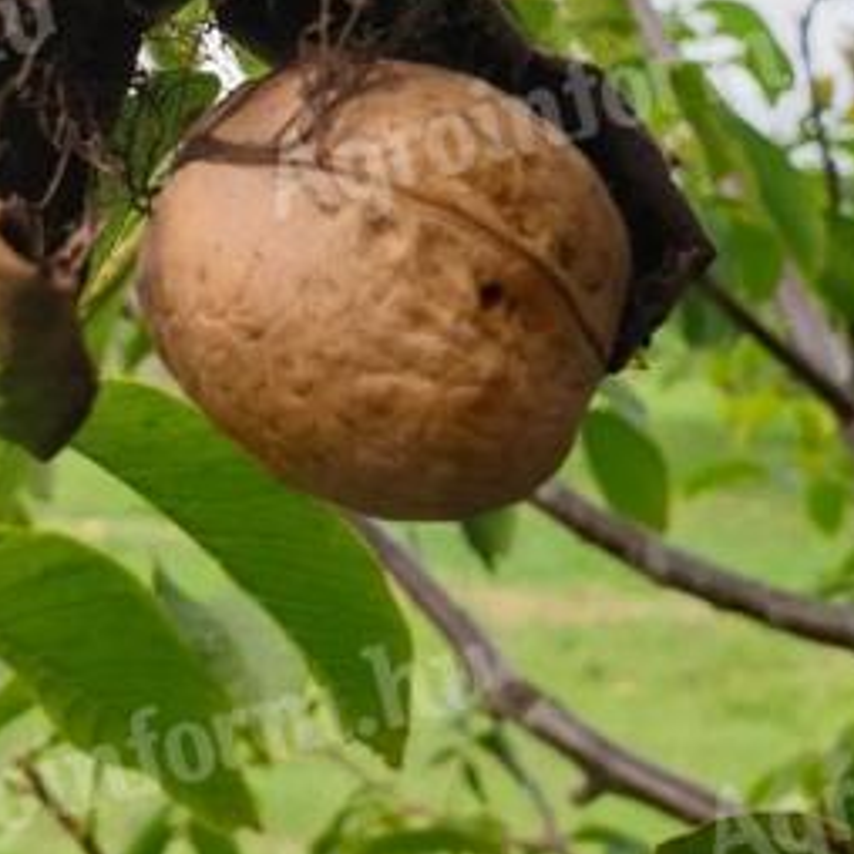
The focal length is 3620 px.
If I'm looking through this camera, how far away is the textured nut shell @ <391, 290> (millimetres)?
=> 249 millimetres
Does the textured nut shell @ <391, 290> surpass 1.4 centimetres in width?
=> Yes
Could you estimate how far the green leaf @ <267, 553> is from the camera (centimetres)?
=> 39.3 centimetres
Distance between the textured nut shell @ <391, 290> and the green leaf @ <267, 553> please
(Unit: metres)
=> 0.148 metres
